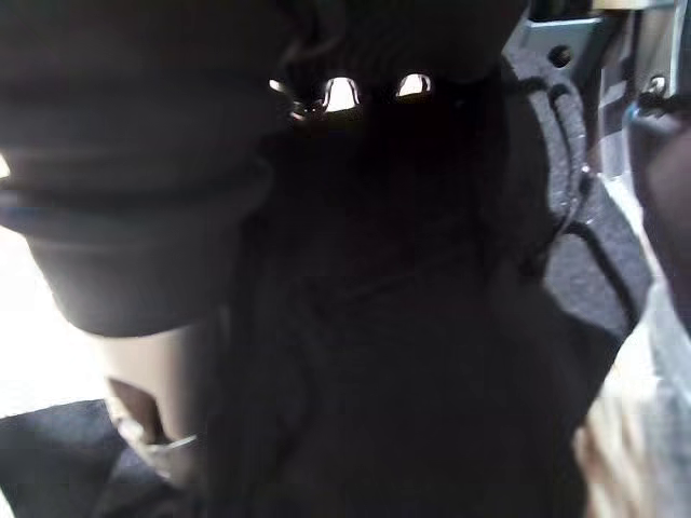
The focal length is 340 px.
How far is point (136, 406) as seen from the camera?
8.0 cm

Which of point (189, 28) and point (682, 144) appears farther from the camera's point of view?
point (682, 144)

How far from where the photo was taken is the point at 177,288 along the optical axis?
68 millimetres

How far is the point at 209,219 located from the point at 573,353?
0.119 metres

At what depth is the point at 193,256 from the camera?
0.065m

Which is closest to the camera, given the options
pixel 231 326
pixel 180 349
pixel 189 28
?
pixel 189 28

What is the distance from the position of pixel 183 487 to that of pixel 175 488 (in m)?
0.015

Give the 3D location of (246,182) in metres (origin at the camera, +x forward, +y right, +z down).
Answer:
(0.063, -0.015, -0.017)

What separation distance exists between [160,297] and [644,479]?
158 mm

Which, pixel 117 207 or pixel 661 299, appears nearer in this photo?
pixel 117 207

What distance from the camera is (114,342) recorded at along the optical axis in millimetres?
73

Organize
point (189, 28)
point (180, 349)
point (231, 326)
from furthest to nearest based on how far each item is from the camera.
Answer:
point (231, 326) > point (180, 349) > point (189, 28)

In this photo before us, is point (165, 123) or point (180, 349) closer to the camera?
point (165, 123)

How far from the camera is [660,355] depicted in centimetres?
11.6

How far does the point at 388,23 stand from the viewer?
0.069 metres

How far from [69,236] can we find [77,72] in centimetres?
2.5

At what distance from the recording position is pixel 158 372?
0.078 metres

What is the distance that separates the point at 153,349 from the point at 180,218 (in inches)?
1.29

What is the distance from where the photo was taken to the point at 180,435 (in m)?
0.089

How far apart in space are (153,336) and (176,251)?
0.022 metres

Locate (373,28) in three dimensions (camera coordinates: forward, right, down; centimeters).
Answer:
(6.9, 0.9, -4.9)

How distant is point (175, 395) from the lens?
8.2 centimetres

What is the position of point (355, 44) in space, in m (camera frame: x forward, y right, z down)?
(0.070, 0.005, -0.047)
